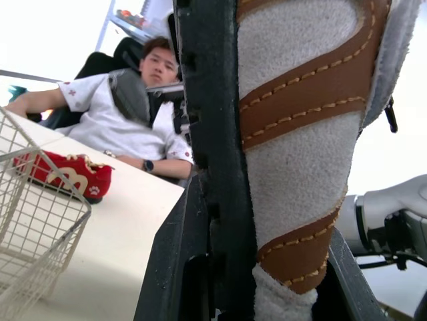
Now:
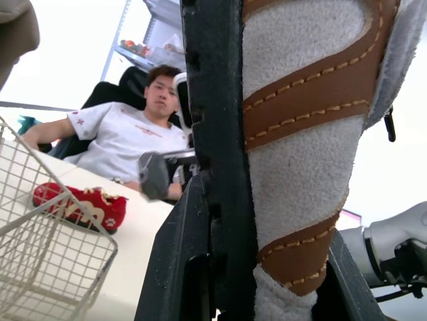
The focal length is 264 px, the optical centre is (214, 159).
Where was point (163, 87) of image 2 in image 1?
[159, 60]
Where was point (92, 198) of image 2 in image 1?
[75, 165]
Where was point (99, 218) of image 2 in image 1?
[82, 185]
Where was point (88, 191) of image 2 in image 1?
[71, 158]
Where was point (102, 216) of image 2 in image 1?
[85, 184]
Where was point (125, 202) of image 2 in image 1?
[110, 171]
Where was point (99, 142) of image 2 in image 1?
[91, 114]
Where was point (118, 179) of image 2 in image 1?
[109, 152]
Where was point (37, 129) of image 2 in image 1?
[26, 98]
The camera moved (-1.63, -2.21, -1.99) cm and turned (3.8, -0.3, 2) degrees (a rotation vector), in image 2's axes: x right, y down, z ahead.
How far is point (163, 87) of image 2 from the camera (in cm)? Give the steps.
Match in image 1: (159, 60)
Lens distortion: small
Without the rotation = (159, 60) rotated by (-3.8, 0.3, -2) degrees = (159, 81)
Parallax in y = 81 - 87 = -6 px, too small to triangulate
Depth: about 114.5 cm
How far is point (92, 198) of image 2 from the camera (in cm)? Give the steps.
Match in image 1: (75, 165)
Lens distortion: small
Without the rotation = (75, 165) rotated by (-3.8, 0.3, -2) degrees = (77, 187)
Parallax in x = 77 - 92 = -15 px
Pixels from centre = 77 - 214 = -137 px
Depth = (focal length * move right - pixels from centre * move ahead) / parallax = (264 * (-1.63) - (-137) * (-1.99)) / (-15) = (-430.32 - 272.63) / (-15) = -702.95 / (-15) = 46.9 cm
